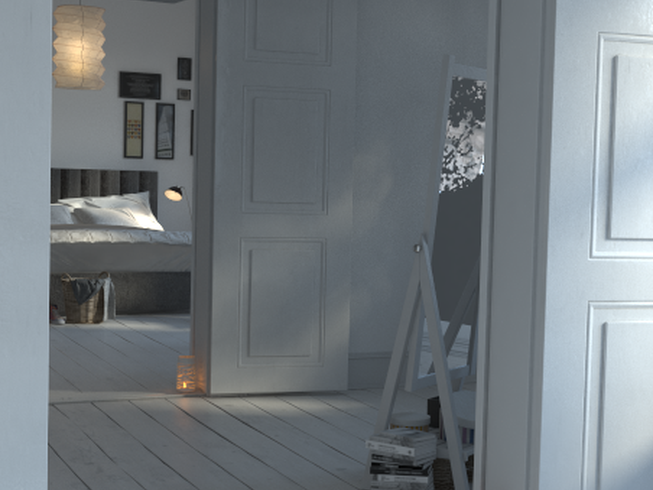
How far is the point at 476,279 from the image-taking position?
466cm

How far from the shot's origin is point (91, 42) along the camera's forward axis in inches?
341

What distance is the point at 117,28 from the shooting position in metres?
11.6

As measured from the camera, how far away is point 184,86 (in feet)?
38.9

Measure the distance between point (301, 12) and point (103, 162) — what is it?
19.0ft

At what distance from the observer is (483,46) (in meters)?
6.70

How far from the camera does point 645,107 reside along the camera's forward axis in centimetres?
339

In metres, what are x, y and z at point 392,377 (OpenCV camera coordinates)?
(0.22, 0.45, 4.35)

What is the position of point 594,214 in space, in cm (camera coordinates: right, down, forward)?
(72, -8, 338)

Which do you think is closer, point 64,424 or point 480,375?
point 480,375

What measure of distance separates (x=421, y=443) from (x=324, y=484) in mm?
491

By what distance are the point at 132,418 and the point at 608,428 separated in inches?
110

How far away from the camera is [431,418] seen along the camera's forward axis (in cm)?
464

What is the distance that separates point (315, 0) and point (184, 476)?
2570 mm

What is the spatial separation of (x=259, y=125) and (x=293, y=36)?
452mm

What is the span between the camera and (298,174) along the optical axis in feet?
20.4

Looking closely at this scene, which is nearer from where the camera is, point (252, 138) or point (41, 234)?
point (41, 234)

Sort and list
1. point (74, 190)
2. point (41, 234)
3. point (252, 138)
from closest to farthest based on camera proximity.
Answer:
1. point (41, 234)
2. point (252, 138)
3. point (74, 190)

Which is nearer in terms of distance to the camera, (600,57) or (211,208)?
(600,57)

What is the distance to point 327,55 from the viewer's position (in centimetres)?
623

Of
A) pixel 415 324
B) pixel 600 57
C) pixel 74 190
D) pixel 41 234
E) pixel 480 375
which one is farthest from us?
pixel 74 190

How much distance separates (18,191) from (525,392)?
4.72 ft

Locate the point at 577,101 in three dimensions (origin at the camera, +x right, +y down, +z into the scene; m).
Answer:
(0.66, -0.38, 3.34)
